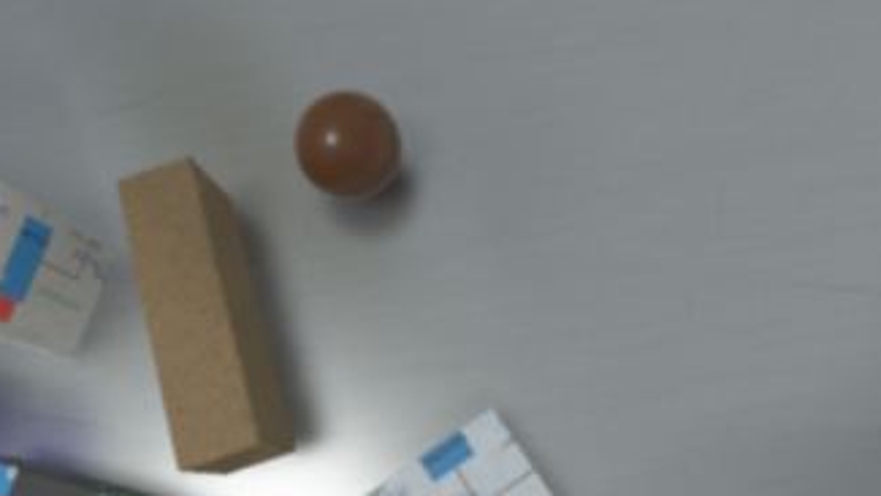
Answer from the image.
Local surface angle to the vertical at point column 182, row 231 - 90°
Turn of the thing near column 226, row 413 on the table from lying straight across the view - 73°
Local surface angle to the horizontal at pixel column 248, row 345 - 89°
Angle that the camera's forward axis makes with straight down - 21°
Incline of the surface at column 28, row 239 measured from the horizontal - 90°
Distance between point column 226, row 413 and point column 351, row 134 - 110 mm
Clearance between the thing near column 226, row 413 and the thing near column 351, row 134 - 35 mm
